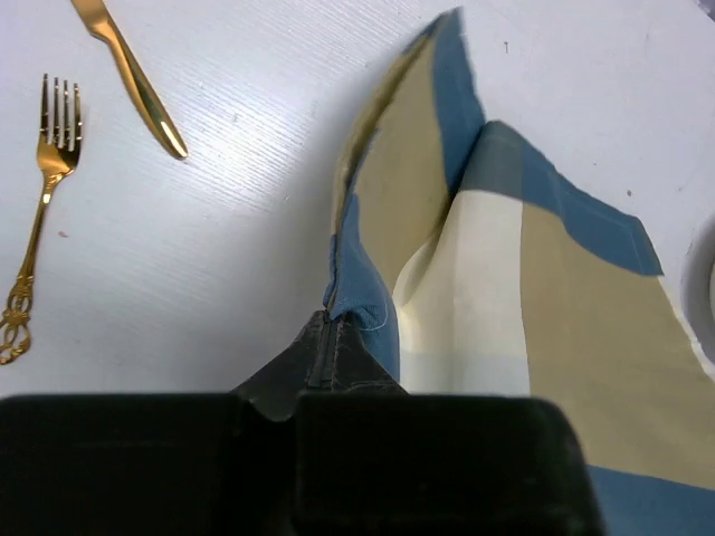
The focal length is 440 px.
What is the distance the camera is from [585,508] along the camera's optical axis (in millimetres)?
29

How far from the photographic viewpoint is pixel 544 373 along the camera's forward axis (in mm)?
381

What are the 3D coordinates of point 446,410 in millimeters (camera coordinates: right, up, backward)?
(7, -11, -34)

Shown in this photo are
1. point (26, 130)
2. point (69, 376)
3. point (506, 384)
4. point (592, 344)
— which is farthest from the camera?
point (592, 344)

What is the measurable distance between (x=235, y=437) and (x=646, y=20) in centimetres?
58.8

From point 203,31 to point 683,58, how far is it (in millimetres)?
493

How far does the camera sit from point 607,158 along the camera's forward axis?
0.450 meters

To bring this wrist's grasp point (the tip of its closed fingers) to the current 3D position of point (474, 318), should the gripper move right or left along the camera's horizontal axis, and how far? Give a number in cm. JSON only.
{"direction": "right", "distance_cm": 11.0}

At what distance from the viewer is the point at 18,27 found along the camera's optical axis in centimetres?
29.8

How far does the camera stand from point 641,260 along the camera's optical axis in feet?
1.465

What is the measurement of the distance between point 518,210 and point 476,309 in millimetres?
103

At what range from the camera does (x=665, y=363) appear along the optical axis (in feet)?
1.392

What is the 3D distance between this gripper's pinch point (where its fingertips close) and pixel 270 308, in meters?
0.222

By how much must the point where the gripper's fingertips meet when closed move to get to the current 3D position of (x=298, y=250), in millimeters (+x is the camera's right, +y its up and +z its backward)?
(-36, 35, -216)

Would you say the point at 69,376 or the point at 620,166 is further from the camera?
the point at 620,166

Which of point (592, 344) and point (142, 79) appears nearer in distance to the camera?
point (142, 79)

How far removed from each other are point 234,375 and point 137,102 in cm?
22.3

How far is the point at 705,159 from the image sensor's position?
0.491 metres

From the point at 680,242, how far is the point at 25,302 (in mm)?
636

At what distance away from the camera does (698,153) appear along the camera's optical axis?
0.487 meters

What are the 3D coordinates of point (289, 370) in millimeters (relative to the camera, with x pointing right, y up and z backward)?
(-12, -21, -92)

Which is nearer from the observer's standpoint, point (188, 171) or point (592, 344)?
point (188, 171)

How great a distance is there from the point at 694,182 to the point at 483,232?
0.989 feet

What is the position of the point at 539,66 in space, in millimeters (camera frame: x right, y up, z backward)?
(183, 198, -418)

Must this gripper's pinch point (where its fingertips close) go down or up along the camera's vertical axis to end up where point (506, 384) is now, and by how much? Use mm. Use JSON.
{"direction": "down", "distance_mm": 77}

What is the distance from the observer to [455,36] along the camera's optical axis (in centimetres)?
38.4

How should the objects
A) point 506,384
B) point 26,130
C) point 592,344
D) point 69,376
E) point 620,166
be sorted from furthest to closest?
point 620,166, point 592,344, point 506,384, point 69,376, point 26,130
